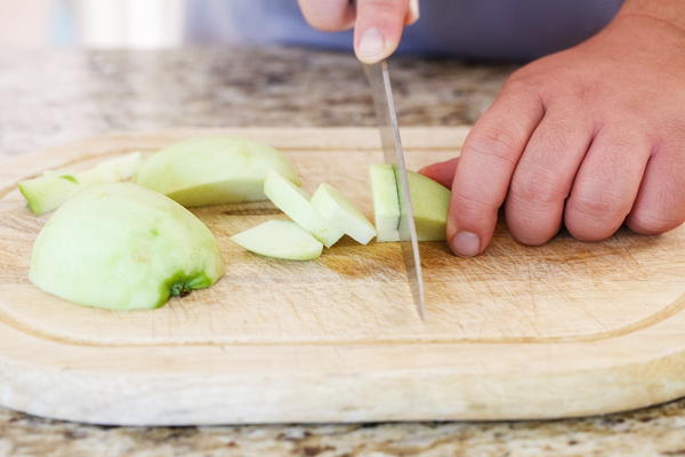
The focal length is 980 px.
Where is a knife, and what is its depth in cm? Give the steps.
Location: (396, 161)
Edges: (378, 63), (424, 319)
Apparent size = √((424 - 378)² + (319 - 63)²) = 260 px
Real size ≈ 10.6 cm
Distance from the camera = focal length · real size / apparent size = 980 · 10.6 / 260 = 40.0 cm
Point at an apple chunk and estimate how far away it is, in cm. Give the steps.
Location: (122, 249)
Edges: (33, 249), (218, 249)
Apparent size = 218 - 33 = 185 px
Real size ≈ 6.5 cm
Distance from the camera = focal length · real size / apparent size = 980 · 6.5 / 185 = 34.4 cm
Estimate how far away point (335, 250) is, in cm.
39.0
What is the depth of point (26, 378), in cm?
31.4
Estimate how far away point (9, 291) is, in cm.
35.4
